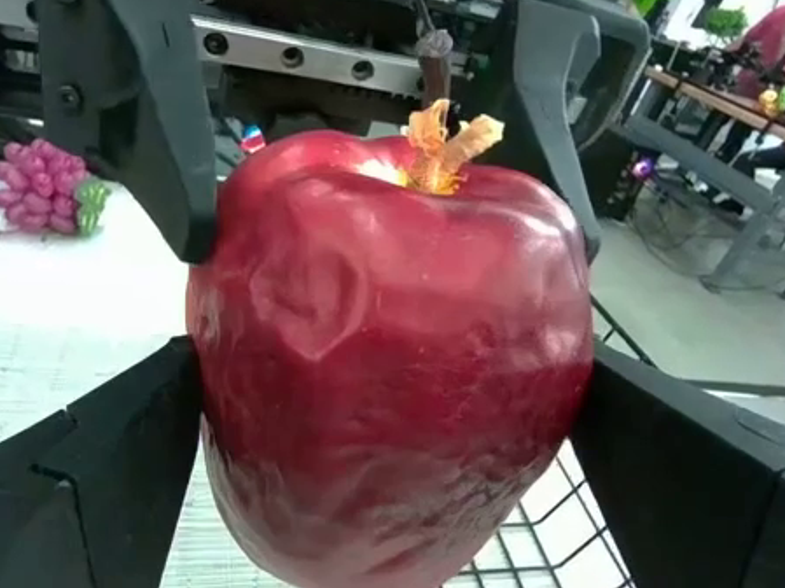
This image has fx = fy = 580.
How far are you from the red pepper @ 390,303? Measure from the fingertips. about 4 centimeters
